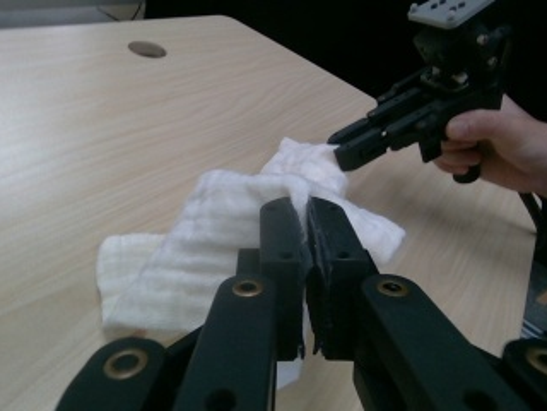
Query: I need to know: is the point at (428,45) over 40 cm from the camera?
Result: Nope
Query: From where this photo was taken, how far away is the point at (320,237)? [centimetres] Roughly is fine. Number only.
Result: 9
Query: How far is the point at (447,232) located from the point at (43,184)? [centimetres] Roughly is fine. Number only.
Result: 37
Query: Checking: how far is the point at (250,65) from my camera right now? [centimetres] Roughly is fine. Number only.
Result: 55
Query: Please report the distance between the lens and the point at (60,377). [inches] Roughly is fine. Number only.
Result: 7
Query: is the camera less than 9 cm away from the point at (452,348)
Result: Yep
